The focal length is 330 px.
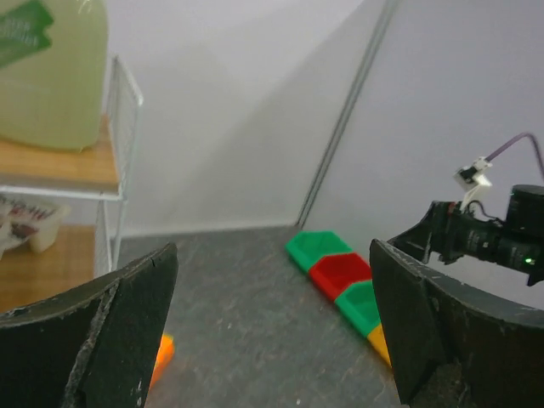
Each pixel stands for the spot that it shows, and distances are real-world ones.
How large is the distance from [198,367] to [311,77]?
2.725 feet

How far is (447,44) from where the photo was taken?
89.0 cm

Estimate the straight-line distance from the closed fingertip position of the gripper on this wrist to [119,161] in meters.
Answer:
0.210

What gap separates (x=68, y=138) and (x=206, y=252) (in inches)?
26.61

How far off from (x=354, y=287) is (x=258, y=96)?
58.3cm

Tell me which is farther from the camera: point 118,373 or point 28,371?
point 118,373

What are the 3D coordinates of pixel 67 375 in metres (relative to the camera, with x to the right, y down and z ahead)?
(-0.045, 0.036, 0.071)

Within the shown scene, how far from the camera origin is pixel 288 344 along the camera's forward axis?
2.359 ft

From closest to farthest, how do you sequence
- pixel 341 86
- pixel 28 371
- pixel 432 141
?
pixel 28 371, pixel 432 141, pixel 341 86

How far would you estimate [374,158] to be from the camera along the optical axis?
106.6 cm

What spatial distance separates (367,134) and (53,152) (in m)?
0.965

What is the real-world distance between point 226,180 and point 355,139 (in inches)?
17.92

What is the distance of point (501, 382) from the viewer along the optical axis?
0.209ft

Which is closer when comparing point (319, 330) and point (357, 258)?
point (319, 330)

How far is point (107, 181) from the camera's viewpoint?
0.830ft

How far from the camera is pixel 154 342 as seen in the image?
0.394 ft

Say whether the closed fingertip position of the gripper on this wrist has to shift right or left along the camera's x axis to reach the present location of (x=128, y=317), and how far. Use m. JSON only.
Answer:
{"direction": "left", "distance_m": 0.042}

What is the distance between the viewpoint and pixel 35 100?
0.242 metres

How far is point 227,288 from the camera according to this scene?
0.818 m

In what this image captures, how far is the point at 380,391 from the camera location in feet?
2.248

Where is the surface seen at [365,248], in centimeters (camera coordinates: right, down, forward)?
(29.0, 14.5, 109.9)

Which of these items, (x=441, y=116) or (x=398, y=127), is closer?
(x=441, y=116)

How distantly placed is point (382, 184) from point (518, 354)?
3.398ft

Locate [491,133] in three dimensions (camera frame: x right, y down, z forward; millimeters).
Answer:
(529, -177, 815)

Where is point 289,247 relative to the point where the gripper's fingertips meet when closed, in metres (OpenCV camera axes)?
(0.039, 0.112, 0.871)

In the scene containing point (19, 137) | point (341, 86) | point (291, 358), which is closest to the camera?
point (19, 137)

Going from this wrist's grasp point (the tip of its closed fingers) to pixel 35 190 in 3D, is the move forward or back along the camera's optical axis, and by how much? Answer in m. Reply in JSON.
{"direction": "forward", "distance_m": 0.078}
